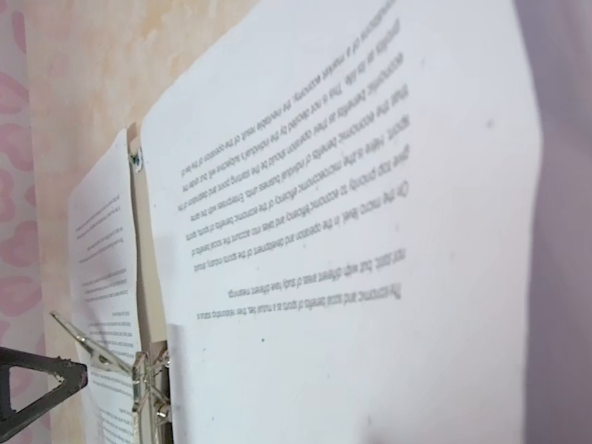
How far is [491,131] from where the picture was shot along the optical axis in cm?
8.2

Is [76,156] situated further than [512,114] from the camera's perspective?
Yes

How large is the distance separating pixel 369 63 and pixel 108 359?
0.332 meters

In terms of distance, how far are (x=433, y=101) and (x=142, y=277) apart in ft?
0.765

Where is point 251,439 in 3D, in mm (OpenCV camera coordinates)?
(-14, 72, 166)

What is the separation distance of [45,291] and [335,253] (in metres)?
0.605

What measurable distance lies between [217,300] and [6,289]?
25.20 inches

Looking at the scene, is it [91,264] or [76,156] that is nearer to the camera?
[91,264]

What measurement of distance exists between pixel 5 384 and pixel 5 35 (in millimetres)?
521

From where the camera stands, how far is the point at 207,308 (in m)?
0.200

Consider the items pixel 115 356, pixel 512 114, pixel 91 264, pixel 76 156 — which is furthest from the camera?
pixel 76 156

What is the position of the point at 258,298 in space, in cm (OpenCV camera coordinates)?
(-1.1, 2.5, 16.0)

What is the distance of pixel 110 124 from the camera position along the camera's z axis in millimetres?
348

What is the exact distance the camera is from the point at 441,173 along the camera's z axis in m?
0.091

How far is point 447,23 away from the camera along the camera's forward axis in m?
0.092

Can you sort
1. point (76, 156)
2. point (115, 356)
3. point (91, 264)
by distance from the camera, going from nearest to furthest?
1. point (115, 356)
2. point (91, 264)
3. point (76, 156)

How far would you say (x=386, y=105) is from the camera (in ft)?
0.352

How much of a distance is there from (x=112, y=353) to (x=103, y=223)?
0.290 ft

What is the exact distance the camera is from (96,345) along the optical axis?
408 mm

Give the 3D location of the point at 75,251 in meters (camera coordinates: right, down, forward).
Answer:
(-0.184, 0.026, 0.450)

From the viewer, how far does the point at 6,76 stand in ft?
2.393

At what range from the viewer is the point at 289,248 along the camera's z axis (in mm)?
143
